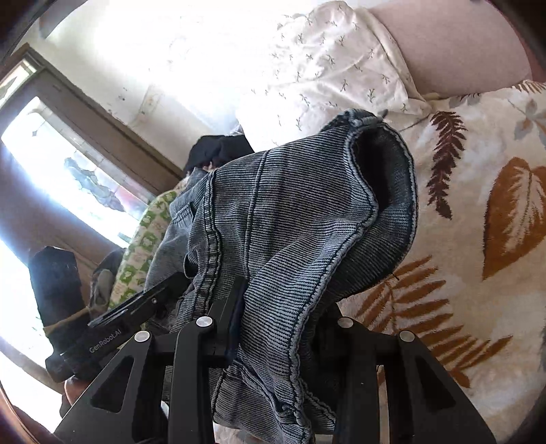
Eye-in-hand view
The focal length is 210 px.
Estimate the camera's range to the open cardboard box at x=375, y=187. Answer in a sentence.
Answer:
I can't tell, because I don't see any open cardboard box.
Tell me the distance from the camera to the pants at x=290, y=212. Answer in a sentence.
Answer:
The z-distance from the camera to the pants at x=290, y=212 is 10.5 cm.
